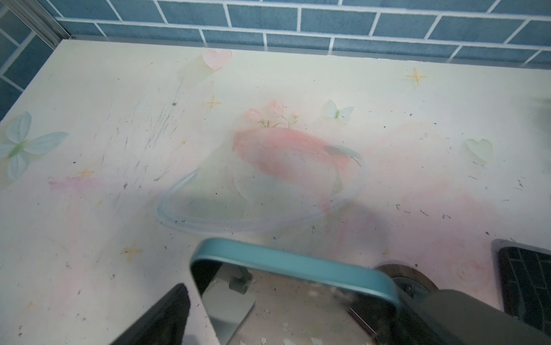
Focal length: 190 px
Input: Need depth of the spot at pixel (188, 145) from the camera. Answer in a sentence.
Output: The spot at pixel (188, 145) is at a depth of 287 millimetres.
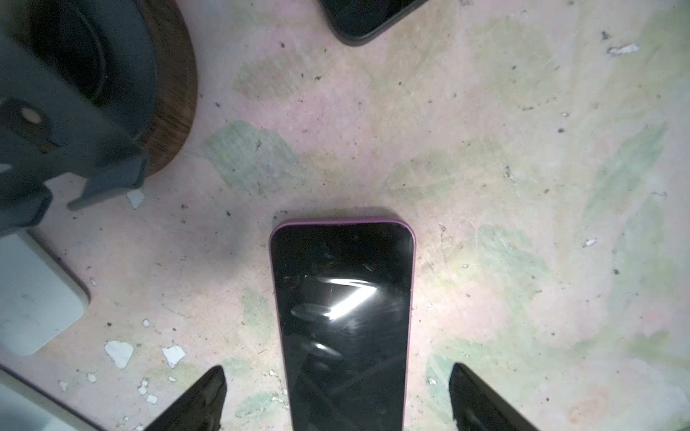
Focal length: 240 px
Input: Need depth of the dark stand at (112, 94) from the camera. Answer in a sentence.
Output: The dark stand at (112, 94) is at a depth of 95 millimetres.
